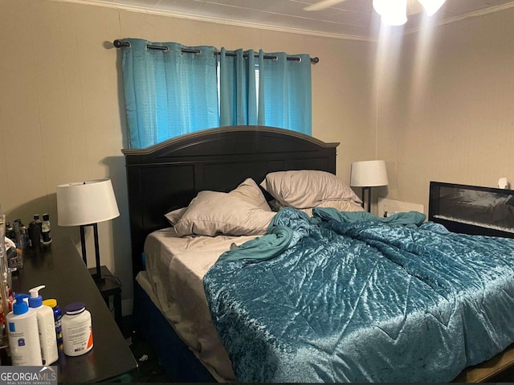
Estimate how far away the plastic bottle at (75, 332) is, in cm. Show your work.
Edges: (74, 302), (78, 356)
True span ~ 13.8 cm
Span in the image = sqrt((78 - 74)**2 + (356 - 302)**2) = 54 px
Focal length ~ 390 px
Distance from the camera = focal length * true span / span in the image = 390 * 13.8 / 54 = 99.7 cm
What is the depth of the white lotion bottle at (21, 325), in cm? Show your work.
Edges: (18, 294), (27, 365)
True span ~ 16.9 cm
Span in the image = sqrt((27 - 18)**2 + (365 - 294)**2) = 72 px
Distance from the camera = focal length * true span / span in the image = 390 * 16.9 / 72 = 91.5 cm
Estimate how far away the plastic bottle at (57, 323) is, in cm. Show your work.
Edges: (44, 299), (61, 348)
True span ~ 13.5 cm
Span in the image = sqrt((61 - 44)**2 + (348 - 299)**2) = 52 px
Distance from the camera = focal length * true span / span in the image = 390 * 13.5 / 52 = 101.2 cm
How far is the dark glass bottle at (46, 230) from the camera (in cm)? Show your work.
Edges: (45, 213), (46, 244)
True span ~ 16.9 cm
Span in the image = sqrt((46 - 45)**2 + (244 - 213)**2) = 31 px
Distance from the camera = focal length * true span / span in the image = 390 * 16.9 / 31 = 212.6 cm
